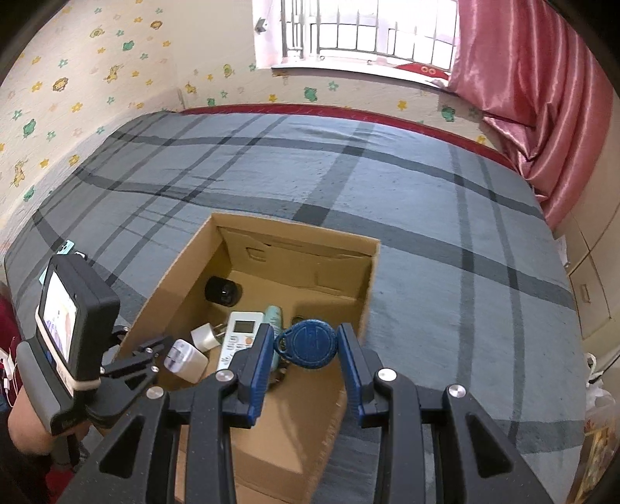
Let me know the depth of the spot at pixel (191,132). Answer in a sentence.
The range from the camera to the spot at pixel (191,132) is 77.7 cm.
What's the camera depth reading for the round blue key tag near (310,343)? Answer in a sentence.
From where the picture was taken, the round blue key tag near (310,343) is about 11.7 cm away.
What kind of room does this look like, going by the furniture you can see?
A bedroom
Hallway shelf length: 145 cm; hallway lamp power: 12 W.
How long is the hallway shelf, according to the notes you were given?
145 cm
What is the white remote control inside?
An open cardboard box
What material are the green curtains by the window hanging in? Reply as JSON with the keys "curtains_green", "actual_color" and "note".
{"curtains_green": false, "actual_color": "pink", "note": "The curtain by the window is pink, not green; it looks like a shiny fabric."}
